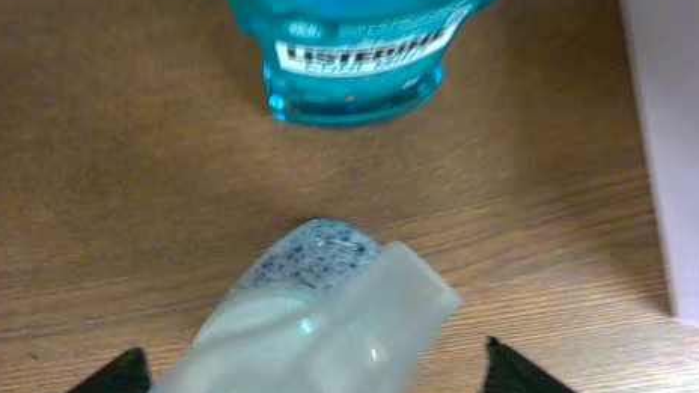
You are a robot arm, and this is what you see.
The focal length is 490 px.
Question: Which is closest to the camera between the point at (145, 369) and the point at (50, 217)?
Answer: point at (145, 369)

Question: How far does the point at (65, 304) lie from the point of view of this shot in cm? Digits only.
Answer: 23

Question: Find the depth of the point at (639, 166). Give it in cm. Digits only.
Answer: 24

